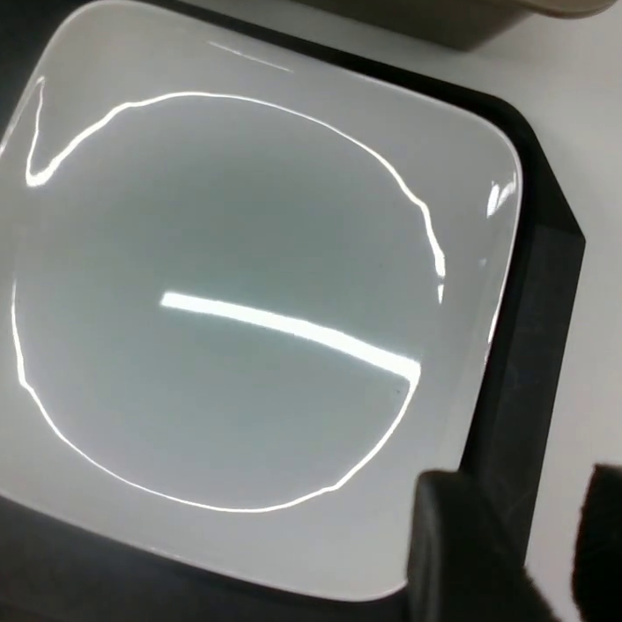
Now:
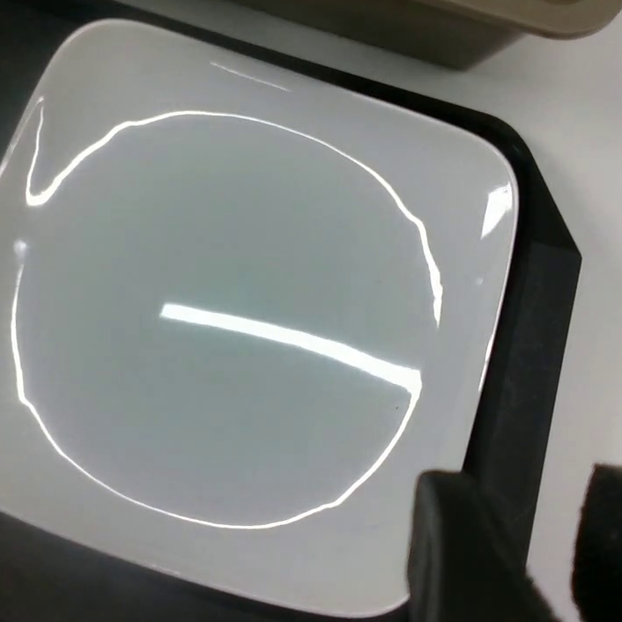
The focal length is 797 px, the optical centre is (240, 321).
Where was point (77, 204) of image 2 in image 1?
[77, 187]
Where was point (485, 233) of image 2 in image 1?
[488, 215]
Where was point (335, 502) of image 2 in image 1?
[334, 486]
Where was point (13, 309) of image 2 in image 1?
[13, 294]
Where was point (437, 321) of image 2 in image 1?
[439, 305]
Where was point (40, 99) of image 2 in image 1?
[40, 79]
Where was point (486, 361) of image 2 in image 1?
[488, 346]
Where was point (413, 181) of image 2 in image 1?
[416, 164]
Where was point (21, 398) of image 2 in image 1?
[22, 382]
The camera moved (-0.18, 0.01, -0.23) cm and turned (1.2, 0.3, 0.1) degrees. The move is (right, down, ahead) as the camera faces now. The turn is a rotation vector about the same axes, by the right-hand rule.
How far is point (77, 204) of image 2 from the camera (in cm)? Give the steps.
Match in image 1: (77, 187)
Lens distortion: small
With the camera's turn undone = (77, 187) rotated by (-1.2, -0.3, -0.1) degrees = (73, 204)
Shift in x = 73 - 77 = -4 px, too small to triangulate
Depth ≈ 37.4 cm
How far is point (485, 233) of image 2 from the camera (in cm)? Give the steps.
Match in image 1: (488, 215)
Lens distortion: small
With the camera's turn undone = (488, 215) rotated by (-1.2, -0.3, -0.1) degrees = (483, 232)
Shift in x = 483 - 485 = -2 px, too small to triangulate
Depth ≈ 37.9 cm
